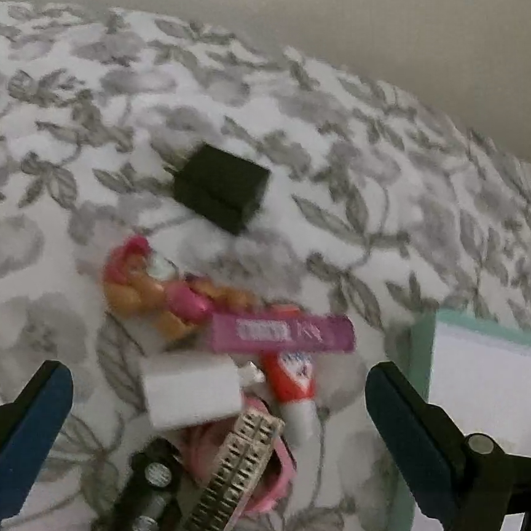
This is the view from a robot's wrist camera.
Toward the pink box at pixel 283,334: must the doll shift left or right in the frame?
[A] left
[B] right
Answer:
[B]
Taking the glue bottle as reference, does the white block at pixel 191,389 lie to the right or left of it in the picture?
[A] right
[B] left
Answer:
[B]
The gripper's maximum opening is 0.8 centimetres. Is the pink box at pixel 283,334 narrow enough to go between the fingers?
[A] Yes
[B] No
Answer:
[B]
